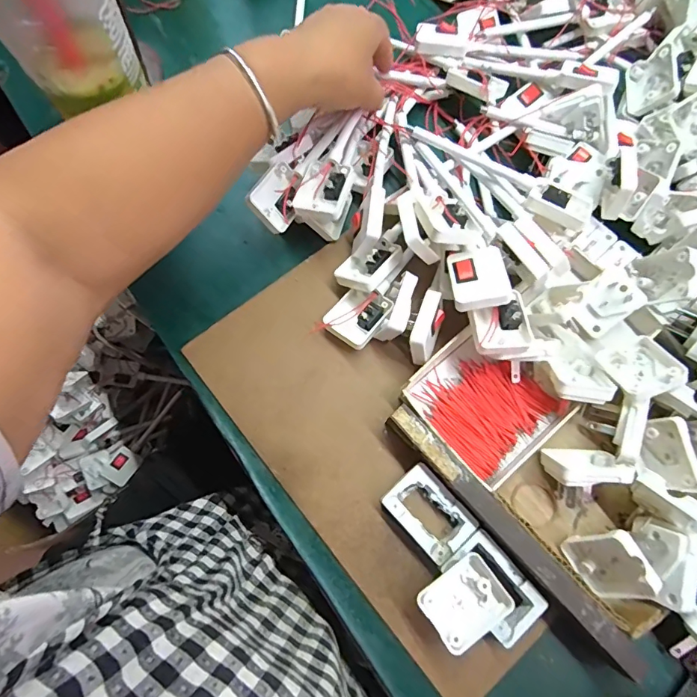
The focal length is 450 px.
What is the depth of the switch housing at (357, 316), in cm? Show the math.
Opposite edges: (379, 293), (345, 343)
Real span ≈ 4.7 cm
Apparent span = √((379 - 345)² + (343 - 293)²) = 60 px
Depth = focal length × real span / apparent span = 450 × 4.7 / 60 = 35.2 cm
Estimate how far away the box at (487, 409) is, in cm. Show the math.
Opposite edges: (437, 352), (534, 452)
Real span ≈ 10.3 cm
Apparent span = √((534 - 437)² + (452 - 352)²) = 139 px
Depth = focal length × real span / apparent span = 450 × 10.3 / 139 = 33.3 cm
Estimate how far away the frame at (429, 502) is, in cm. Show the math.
Opposite edges: (397, 482), (459, 549)
Real span ≈ 6.3 cm
Apparent span = √((459 - 397)² + (549 - 482)²) = 91 px
Depth = focal length × real span / apparent span = 450 × 6.3 / 91 = 31.2 cm
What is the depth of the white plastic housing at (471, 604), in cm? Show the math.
Opposite edges: (434, 627), (496, 577)
Real span ≈ 5.0 cm
Apparent span = √((496 - 434)² + (627 - 577)²) = 80 px
Depth = focal length × real span / apparent span = 450 × 5.0 / 80 = 28.1 cm
